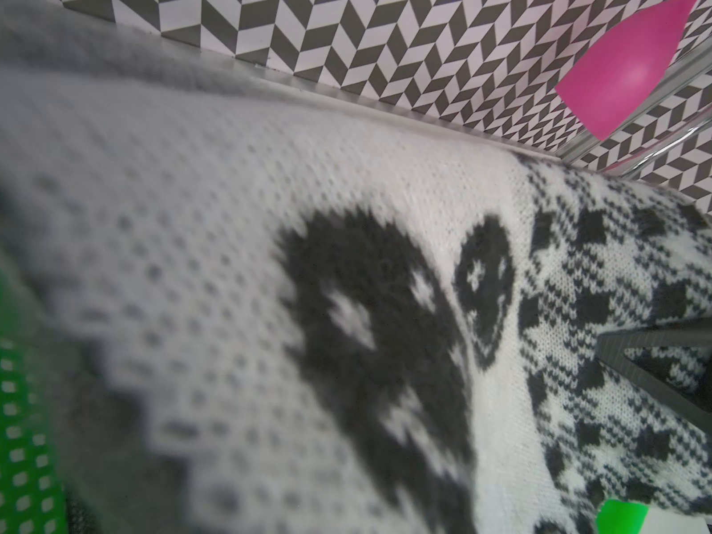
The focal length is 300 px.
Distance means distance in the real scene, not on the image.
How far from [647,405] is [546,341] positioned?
67 mm

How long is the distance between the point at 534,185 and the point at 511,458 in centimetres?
14.4

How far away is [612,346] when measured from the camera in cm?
15.6

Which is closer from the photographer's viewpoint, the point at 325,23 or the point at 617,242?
the point at 617,242

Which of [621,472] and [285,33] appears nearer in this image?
[621,472]

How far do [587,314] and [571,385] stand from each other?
4.1 centimetres

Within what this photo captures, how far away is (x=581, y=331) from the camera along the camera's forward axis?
0.162m

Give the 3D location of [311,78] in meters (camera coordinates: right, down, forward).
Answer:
(-0.043, -0.177, 0.310)

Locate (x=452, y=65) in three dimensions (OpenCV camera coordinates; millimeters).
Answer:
(115, -222, 346)

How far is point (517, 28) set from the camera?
32.4cm

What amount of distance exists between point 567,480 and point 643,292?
0.383ft

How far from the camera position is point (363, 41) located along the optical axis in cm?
29.0

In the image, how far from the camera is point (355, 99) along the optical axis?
0.343 meters

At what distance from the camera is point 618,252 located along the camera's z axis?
0.158 m

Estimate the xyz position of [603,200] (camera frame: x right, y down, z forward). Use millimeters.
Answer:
(147, -37, 165)

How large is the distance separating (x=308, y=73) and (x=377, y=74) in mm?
75

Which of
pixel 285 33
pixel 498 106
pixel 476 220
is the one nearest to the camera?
pixel 476 220

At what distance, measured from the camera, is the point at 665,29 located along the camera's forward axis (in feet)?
0.945

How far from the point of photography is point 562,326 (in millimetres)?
164

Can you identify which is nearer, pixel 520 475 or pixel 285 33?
pixel 520 475

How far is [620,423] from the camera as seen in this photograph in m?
0.164

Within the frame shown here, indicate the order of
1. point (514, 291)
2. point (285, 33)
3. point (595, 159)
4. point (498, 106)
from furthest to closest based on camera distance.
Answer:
point (595, 159)
point (498, 106)
point (285, 33)
point (514, 291)

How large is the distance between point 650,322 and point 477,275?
0.106 m
